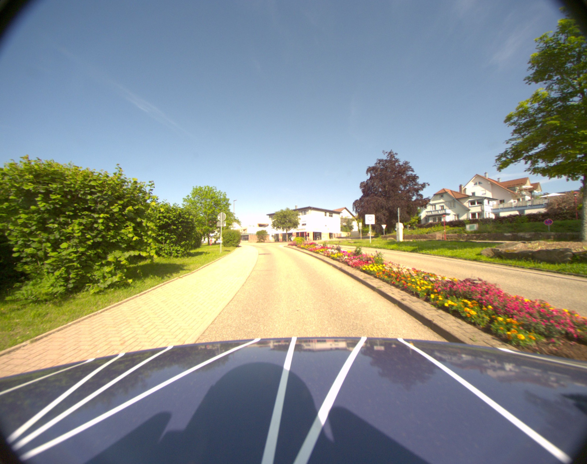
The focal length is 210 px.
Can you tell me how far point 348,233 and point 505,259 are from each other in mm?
57999

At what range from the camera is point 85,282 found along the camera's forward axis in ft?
15.6

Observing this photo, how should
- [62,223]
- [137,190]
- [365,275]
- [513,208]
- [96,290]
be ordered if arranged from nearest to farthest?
[62,223]
[96,290]
[137,190]
[365,275]
[513,208]

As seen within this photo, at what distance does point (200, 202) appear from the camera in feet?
136

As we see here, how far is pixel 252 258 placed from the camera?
14354 millimetres

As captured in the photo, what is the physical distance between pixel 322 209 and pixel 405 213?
2340cm

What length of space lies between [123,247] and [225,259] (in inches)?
312

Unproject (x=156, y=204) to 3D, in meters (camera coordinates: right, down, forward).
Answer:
(-4.09, -0.89, 6.11)

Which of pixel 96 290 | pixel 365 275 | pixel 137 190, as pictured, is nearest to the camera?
pixel 96 290

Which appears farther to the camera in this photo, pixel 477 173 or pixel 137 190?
pixel 477 173

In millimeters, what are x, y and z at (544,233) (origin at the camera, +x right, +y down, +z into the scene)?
(25296, -59, 20878)

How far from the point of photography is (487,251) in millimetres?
9583

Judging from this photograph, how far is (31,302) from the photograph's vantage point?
363 cm

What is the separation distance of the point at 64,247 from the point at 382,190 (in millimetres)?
42724

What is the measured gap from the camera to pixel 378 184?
131ft

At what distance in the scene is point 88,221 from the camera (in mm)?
4584

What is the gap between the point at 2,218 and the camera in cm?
477

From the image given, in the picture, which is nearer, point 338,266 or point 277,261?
point 338,266

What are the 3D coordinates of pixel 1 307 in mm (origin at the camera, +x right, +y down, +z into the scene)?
(-5407, 1353, 3799)

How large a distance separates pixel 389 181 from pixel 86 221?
139 ft

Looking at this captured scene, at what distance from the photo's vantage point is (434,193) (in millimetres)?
47313

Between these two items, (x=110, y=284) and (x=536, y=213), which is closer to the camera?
(x=110, y=284)

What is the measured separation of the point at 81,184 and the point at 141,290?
2868 millimetres
